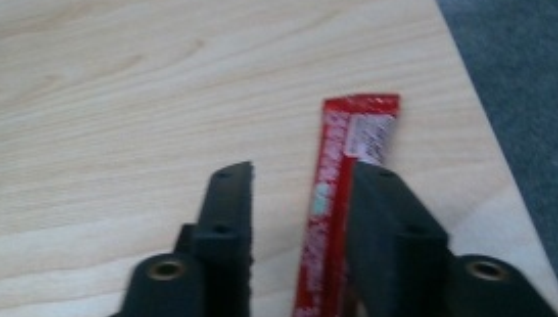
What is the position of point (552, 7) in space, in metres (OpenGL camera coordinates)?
(0.626, 0.346, -1.064)

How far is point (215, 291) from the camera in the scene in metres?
0.075

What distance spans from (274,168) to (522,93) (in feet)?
3.042

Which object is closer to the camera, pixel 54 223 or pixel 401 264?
pixel 401 264

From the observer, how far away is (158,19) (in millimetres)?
240

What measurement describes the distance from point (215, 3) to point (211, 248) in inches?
7.50

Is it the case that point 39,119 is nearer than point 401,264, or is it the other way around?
point 401,264

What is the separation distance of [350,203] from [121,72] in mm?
159

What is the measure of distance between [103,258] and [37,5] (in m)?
0.212

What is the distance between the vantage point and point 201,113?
18.7cm

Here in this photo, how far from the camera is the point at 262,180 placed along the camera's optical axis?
0.159 m

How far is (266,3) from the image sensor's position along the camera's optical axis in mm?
225

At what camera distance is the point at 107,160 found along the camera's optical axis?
0.182m

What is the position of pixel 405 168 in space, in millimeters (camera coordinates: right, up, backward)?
(41, -4, -148)

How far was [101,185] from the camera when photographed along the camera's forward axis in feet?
0.571

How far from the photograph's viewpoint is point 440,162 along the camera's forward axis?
0.148m

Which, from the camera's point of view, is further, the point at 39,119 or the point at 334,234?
the point at 39,119

